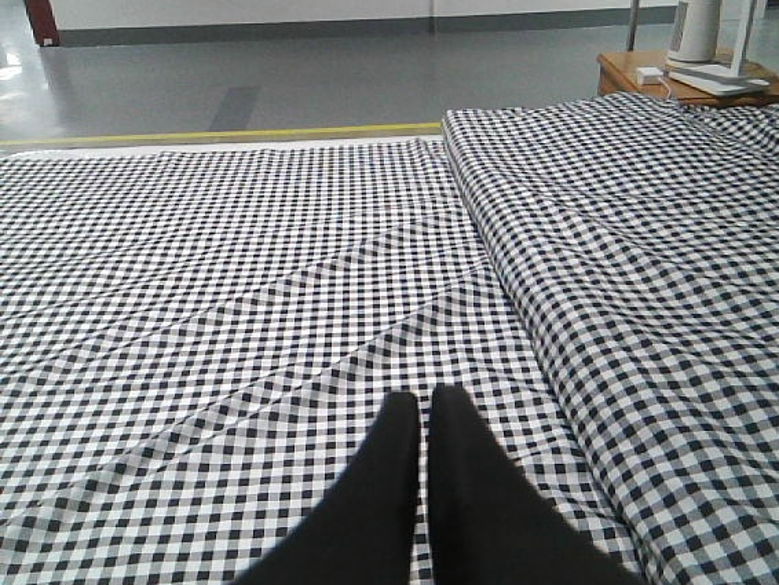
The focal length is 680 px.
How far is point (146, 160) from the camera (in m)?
1.451
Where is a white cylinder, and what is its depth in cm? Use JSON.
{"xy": [695, 25], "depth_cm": 189.3}
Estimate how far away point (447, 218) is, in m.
1.169
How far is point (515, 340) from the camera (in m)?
0.865
